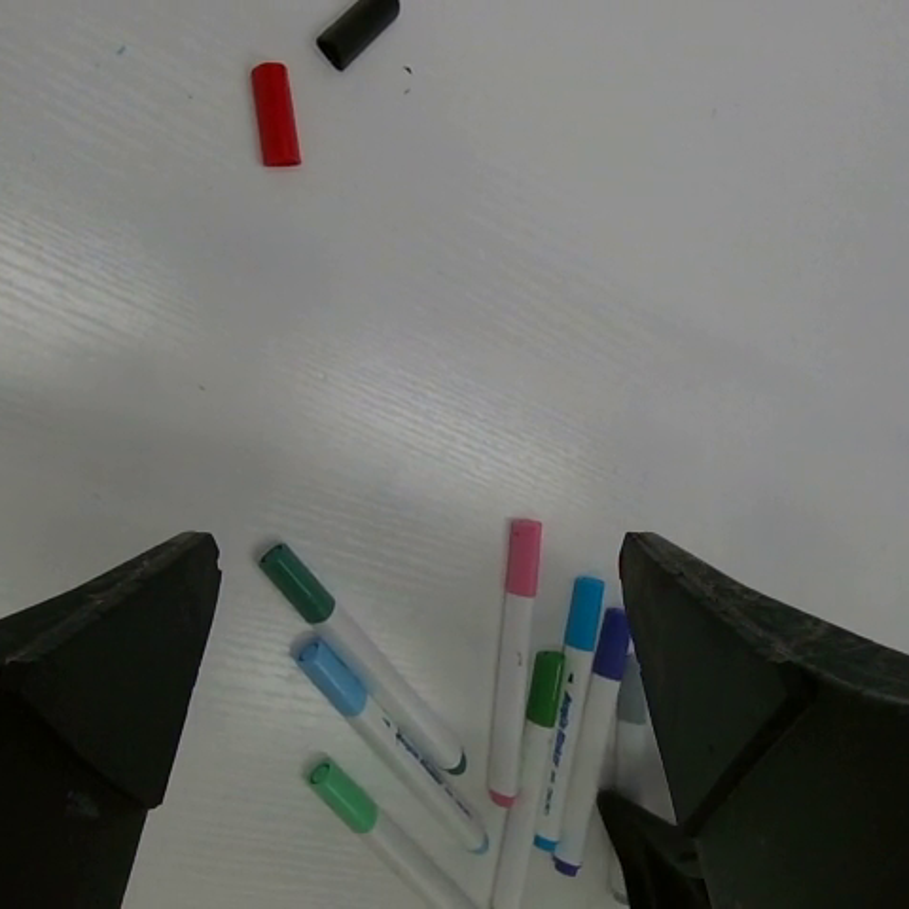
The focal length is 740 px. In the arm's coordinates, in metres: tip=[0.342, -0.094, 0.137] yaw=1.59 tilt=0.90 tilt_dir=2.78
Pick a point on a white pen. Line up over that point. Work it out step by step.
White pen: pixel (320, 663)
Where the gripper would land: (280, 486)
Error right in the picture ≈ 0.012 m
Error up in the picture ≈ -0.064 m
Picture right, in the arm's axes = (cos(yaw), sin(yaw)) = (cos(1.59), sin(1.59)) = (-0.019, 1.000)
Picture up, in the arm's axes = (-sin(yaw), cos(yaw)) = (-1.000, -0.019)
Move = error right × picture right + error up × picture up = 0.012 × (-0.019, 1.000) + (-0.064) × (-1.000, -0.019) = (0.064, 0.013) m
Target = tip + move = (0.342, -0.094) + (0.064, 0.013) = (0.406, -0.081) m
Length of the move = √(0.064² + 0.013²) = 0.065 m
Lined up before moving (within 0.02 m)? 0.065 ≥ 0.02, so no
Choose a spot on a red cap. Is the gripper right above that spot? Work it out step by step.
Red cap: pixel (523, 531)
Where the gripper would land: (280, 486)
Error right in the picture ≈ 0.098 m
Error up in the picture ≈ -0.023 m
Picture right, in the arm's axes = (cos(yaw), sin(yaw)) = (cos(1.59), sin(1.59)) = (-0.019, 1.000)
Picture up, in the arm's axes = (-sin(yaw), cos(yaw)) = (-1.000, -0.019)
Move = error right × picture right + error up × picture up = 0.098 × (-0.019, 1.000) + (-0.023) × (-1.000, -0.019) = (0.021, 0.098) m
Target = tip + move = (0.342, -0.094) + (0.021, 0.098) = (0.363, 0.004) m
Length of the move = √(0.021² + 0.098²) = 0.100 m
Lined up (within 0.02 m)? 0.100 ≥ 0.02, so no
